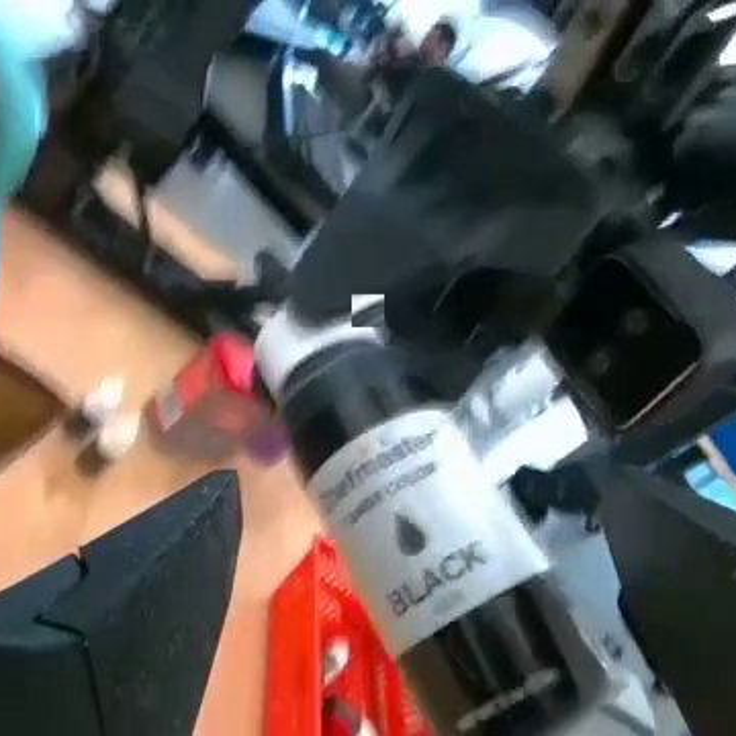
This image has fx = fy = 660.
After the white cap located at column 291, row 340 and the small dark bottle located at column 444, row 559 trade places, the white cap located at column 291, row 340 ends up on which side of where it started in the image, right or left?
right

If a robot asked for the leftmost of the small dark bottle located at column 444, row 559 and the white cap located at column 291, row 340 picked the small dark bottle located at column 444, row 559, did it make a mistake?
yes

